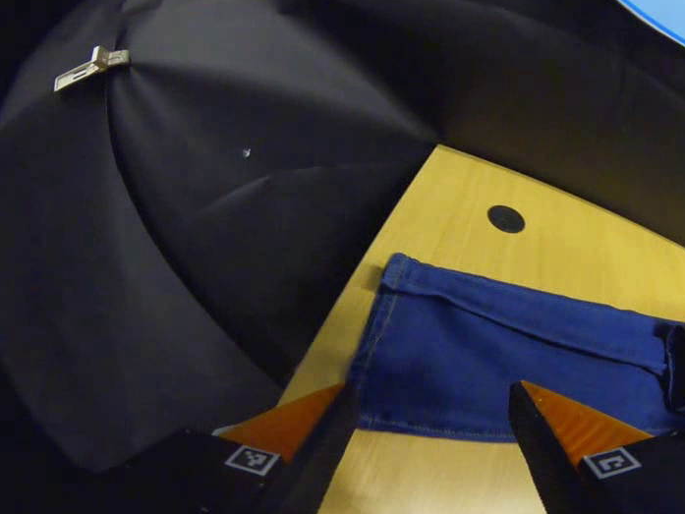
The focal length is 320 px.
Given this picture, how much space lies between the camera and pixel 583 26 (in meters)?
0.157

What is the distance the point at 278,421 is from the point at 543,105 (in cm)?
42.2

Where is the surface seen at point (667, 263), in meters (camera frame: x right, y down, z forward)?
(0.518, 0.021, 0.306)

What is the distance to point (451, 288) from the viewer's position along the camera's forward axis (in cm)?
29.6

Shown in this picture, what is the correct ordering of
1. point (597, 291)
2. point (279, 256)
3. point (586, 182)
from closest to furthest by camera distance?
point (597, 291) < point (586, 182) < point (279, 256)

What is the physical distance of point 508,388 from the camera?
227 millimetres

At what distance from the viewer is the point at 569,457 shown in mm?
60

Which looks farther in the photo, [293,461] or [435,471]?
[435,471]

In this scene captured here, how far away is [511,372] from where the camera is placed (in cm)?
23.6

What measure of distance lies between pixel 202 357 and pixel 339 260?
33.8 cm

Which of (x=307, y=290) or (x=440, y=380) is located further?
(x=307, y=290)

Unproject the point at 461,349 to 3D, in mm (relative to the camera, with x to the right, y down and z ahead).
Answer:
(102, 96, 255)

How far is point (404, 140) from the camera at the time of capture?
453 mm

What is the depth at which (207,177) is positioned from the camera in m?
0.423

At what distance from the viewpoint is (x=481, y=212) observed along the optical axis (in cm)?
38.1

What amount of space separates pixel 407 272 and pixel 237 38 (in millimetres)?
387

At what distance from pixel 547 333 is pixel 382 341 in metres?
0.166

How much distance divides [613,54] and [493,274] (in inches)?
12.57

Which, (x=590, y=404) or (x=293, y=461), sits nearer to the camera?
(x=293, y=461)

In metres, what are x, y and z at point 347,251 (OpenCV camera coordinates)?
(0.008, -0.012, 0.571)

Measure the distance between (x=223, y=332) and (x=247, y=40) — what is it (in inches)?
20.80

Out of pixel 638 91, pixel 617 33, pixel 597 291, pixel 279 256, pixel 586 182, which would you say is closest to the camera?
pixel 617 33

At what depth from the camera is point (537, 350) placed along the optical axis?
0.247 meters
